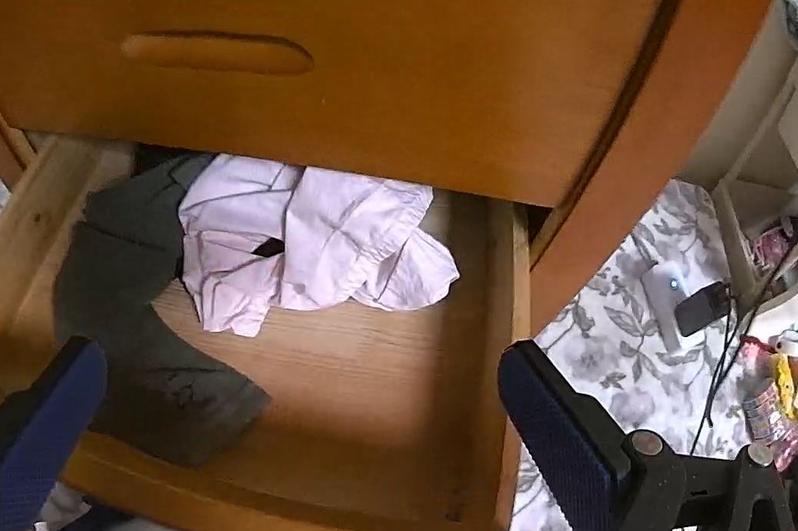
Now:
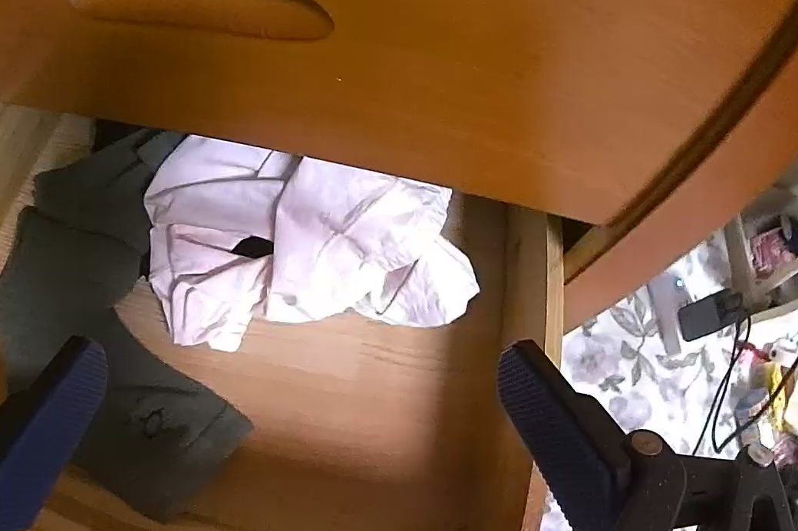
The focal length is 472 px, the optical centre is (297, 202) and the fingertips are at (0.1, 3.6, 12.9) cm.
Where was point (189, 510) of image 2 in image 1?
[217, 466]
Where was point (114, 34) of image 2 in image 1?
[152, 75]
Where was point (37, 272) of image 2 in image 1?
[87, 276]
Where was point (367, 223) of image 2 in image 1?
[358, 219]
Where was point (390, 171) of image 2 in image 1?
[370, 173]
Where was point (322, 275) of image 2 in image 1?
[325, 267]
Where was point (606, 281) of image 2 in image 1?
[573, 265]
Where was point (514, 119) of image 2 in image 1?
[461, 123]
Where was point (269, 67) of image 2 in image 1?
[270, 95]
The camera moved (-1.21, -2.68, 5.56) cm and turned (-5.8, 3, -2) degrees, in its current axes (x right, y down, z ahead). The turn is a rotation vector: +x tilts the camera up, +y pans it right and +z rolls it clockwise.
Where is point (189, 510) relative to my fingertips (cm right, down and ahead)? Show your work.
Match in image 1: (217, 466)
Lens distortion: too large to triangulate
Depth by eye ≈ 21.1 cm
Right of the camera ≈ -5.8 cm
Down from the camera ≈ 16.7 cm
From the fingertips = (right, down, depth) - fingertips = (-5.8, 16.7, 21.1) - (0.1, 3.6, 12.9) = (-5.9, 13.1, 8.2) cm
If I closed now, would that point be between the fingertips? no
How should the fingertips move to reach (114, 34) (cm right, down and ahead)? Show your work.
Match in image 1: (152, 75)
Lens distortion: too large to triangulate
Depth by eye ≈ 16.3 cm
Right of the camera ≈ -7.0 cm
Down from the camera ≈ -6.4 cm
From the fingertips = (right, down, depth) - fingertips = (-7.0, -6.4, 16.3) - (0.1, 3.6, 12.9) = (-7.1, -10.0, 3.4) cm
If I closed now, would that point be between the fingertips? no
